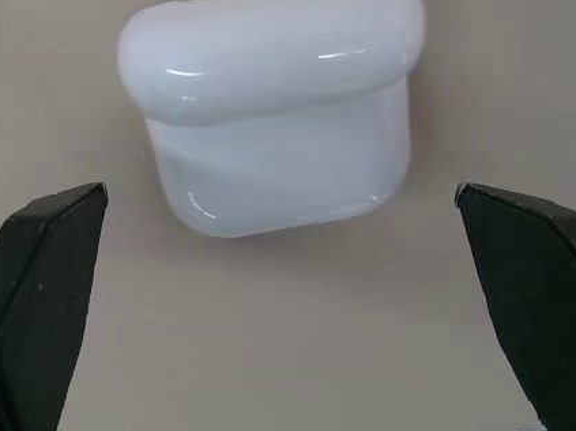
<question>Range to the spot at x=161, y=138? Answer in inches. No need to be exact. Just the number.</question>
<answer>4</answer>
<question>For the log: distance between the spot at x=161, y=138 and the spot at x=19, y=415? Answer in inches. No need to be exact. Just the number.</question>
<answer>2</answer>
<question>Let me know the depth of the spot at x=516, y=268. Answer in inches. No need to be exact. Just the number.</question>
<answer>3</answer>
